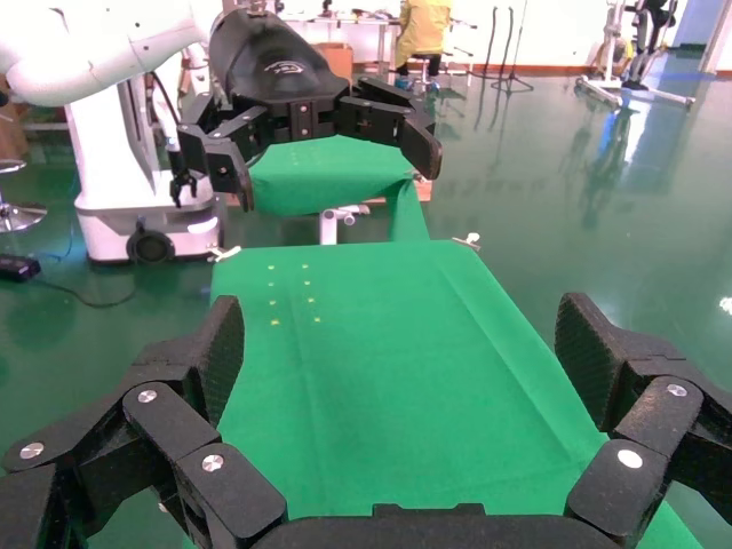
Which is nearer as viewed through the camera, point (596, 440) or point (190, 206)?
point (596, 440)

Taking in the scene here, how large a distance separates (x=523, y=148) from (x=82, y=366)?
9.406 feet

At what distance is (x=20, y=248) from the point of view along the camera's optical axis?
6.929 ft

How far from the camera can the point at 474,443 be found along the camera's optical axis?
0.68 meters

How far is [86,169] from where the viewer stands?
1.82 meters

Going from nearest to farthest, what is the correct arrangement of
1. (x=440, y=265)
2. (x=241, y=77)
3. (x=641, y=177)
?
(x=241, y=77) < (x=440, y=265) < (x=641, y=177)

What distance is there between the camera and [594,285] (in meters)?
2.01

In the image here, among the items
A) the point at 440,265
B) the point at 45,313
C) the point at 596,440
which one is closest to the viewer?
the point at 596,440

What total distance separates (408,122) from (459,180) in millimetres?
2691

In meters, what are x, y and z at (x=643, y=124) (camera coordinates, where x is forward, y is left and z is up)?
(3.733, -2.090, 1.134)

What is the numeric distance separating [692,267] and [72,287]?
252.1cm

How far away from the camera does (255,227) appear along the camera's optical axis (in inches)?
92.60

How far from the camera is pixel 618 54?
179.96 inches

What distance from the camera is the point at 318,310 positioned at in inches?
36.65

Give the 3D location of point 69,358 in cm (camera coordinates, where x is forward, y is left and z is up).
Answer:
(156.4, 93.5, -26.5)

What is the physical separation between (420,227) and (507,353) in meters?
0.74

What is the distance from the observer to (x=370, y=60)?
14.983ft

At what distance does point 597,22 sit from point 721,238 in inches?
136.88

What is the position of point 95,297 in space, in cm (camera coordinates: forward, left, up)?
(182.5, 99.2, -8.6)

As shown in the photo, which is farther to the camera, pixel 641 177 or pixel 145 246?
pixel 641 177

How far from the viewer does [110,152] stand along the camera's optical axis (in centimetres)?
180.3

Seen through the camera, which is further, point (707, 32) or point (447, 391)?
point (707, 32)

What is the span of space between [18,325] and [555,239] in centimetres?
219.1
